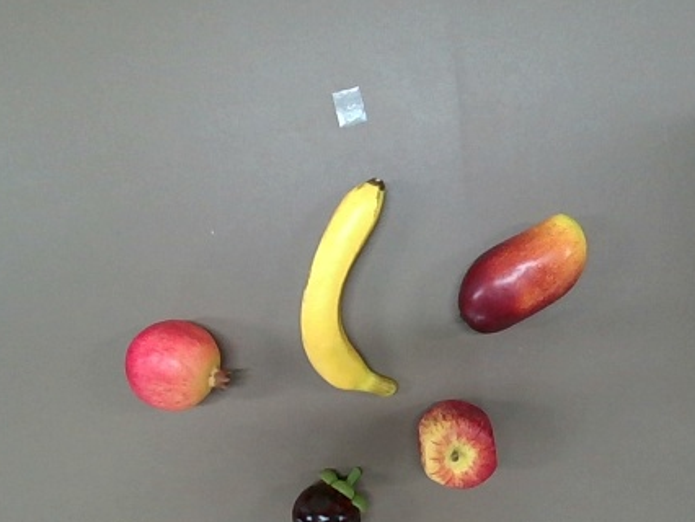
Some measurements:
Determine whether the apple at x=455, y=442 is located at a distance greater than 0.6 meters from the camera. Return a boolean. False
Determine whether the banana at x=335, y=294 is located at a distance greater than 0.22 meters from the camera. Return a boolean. True
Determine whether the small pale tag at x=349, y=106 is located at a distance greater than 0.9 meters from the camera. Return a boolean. False
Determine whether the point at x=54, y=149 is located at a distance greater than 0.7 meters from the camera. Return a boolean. False
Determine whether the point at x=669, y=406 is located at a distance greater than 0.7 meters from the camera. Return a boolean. False
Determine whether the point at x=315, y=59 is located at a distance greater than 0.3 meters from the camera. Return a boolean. True
